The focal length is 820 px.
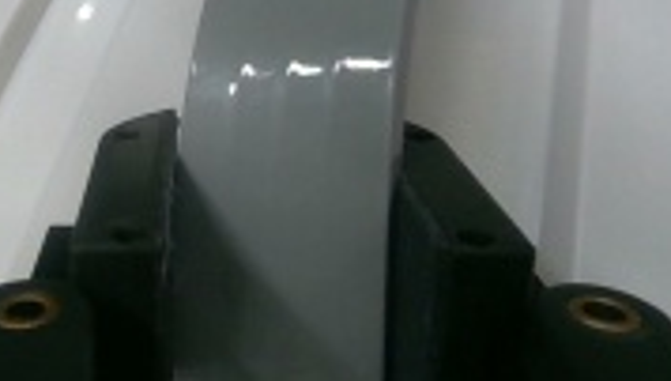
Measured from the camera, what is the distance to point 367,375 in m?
0.09

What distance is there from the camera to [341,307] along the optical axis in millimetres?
92

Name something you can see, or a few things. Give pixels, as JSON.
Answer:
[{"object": "curved grey handle", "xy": [318, 54]}]

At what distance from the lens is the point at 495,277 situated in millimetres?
79

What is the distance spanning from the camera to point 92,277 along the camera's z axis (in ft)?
0.24
